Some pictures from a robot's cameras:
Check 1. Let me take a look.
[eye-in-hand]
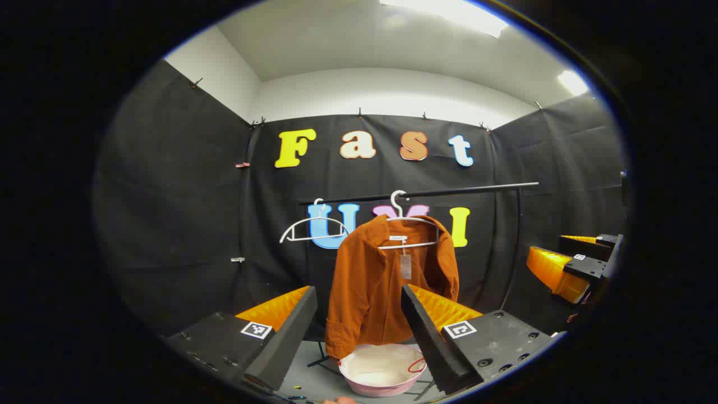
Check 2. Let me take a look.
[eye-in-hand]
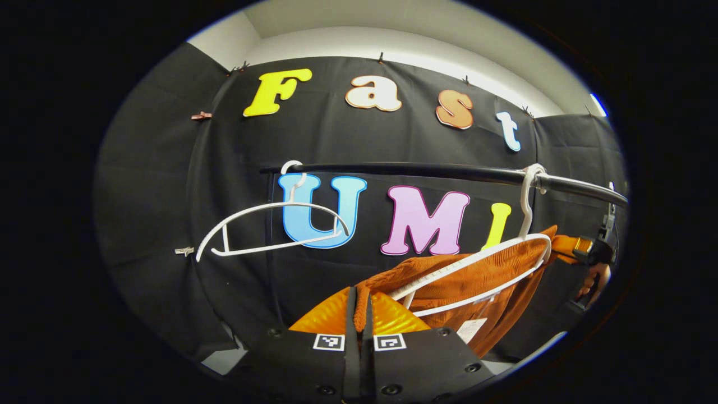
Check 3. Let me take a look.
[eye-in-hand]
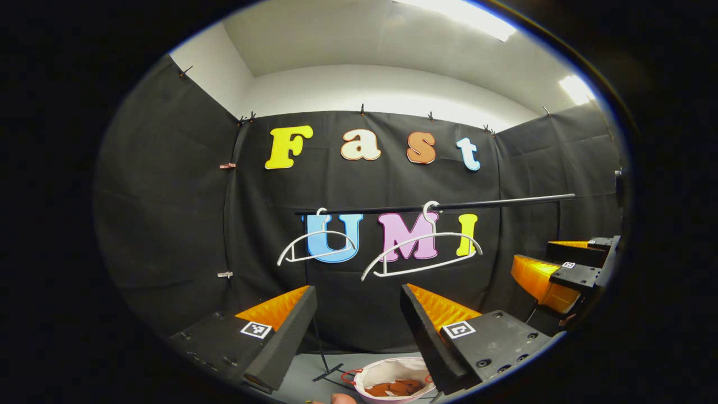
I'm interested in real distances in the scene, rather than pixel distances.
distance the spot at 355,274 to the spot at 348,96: 57in
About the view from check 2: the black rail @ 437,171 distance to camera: 7in
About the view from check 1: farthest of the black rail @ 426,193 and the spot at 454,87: The spot at 454,87
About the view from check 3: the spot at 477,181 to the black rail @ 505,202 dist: 34in
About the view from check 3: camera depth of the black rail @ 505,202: 13in
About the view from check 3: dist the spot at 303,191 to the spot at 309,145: 13in
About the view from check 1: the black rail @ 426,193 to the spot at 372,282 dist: 14in
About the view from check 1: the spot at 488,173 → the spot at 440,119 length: 25in
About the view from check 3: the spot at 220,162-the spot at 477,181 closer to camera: The spot at 220,162
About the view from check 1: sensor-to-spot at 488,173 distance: 43in
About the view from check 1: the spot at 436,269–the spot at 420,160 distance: 35in
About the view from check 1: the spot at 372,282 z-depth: 20in
